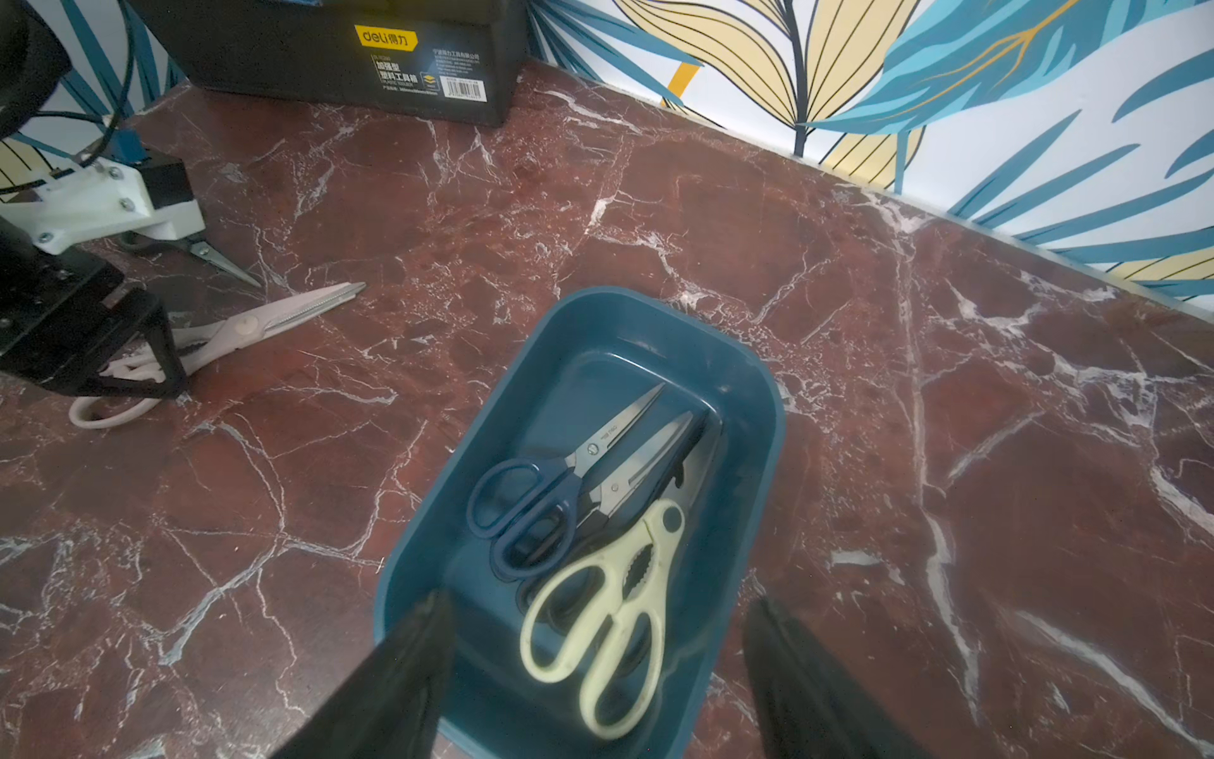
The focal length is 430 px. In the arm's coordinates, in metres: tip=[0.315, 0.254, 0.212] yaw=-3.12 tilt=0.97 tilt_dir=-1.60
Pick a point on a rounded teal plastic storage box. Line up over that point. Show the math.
Rounded teal plastic storage box: pixel (644, 309)
Where the gripper would land: (579, 622)
Gap right in the picture ≈ 0.040 m
Gap up in the picture ≈ 0.177 m
Picture right, in the arm's axes = (cos(yaw), sin(yaw)) = (cos(-3.12), sin(-3.12)) = (-1.000, -0.022)
Picture up, in the arm's axes = (-sin(yaw), cos(yaw)) = (0.022, -1.000)
Move = gap right × picture right + gap up × picture up = 0.040 × (-1.000, -0.022) + 0.177 × (0.022, -1.000) = (-0.036, -0.178) m
New position = tip + move = (0.315, 0.254) + (-0.036, -0.178) = (0.279, 0.076) m
Length of the move = √((-0.036)² + (-0.178)²) = 0.182 m
Already lined up (within 0.02 m)? 0.182 ≥ 0.02, so no
